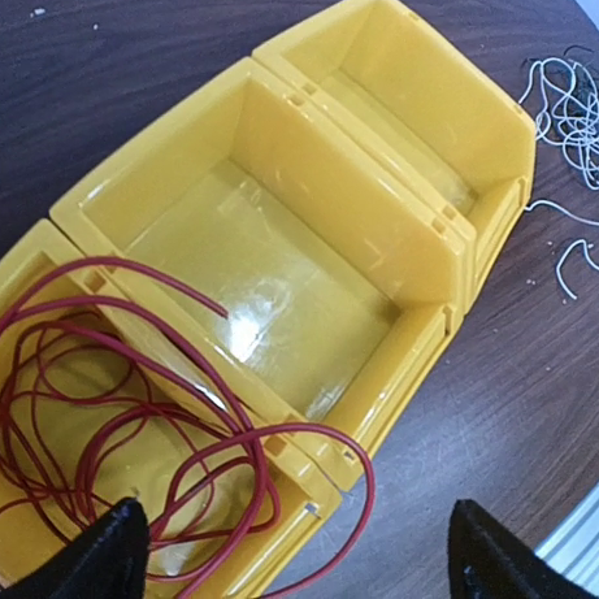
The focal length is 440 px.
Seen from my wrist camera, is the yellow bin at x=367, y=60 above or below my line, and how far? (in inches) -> Looks like 5.0 inches up.
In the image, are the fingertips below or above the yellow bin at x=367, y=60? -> In the image, the fingertips are below the yellow bin at x=367, y=60.
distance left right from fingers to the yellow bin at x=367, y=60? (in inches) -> That's 1.9 inches right.
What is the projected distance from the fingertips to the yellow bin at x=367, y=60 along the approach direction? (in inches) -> 10.0 inches in the pointing direction.
